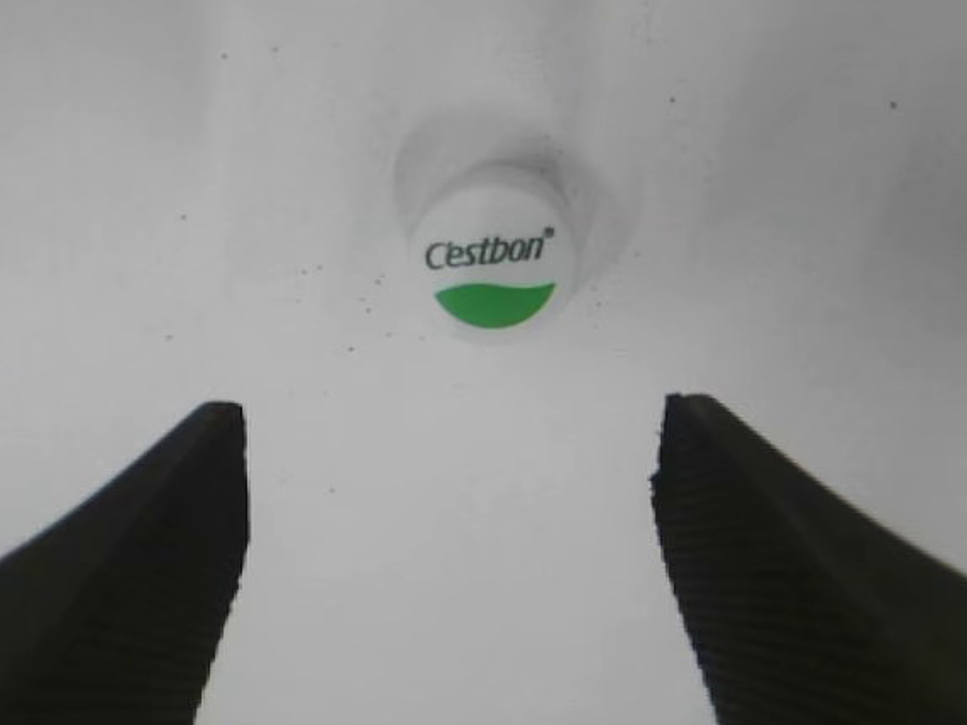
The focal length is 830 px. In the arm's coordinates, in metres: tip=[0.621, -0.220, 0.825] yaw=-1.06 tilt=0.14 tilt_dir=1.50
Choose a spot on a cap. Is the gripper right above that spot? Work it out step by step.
Cap: pixel (493, 256)
Where the gripper would land: (472, 372)
Offset right in the picture ≈ 0.004 m
Offset up in the picture ≈ 0.026 m
Picture right, in the arm's axes = (cos(yaw), sin(yaw)) = (cos(-1.06), sin(-1.06)) = (0.489, -0.872)
Picture up, in the arm's axes = (-sin(yaw), cos(yaw)) = (0.872, 0.489)
Move = offset right · picture right + offset up · picture up = 0.004 · (0.489, -0.872) + 0.026 · (0.872, 0.489) = (0.025, 0.009) m
Target = tip + move = (0.621, -0.220) + (0.025, 0.009) = (0.646, -0.211) m
Distance to move = √(0.025² + 0.009²) = 0.027 m
Lined up (within 0.02 m)? 0.027 ≥ 0.02, so no
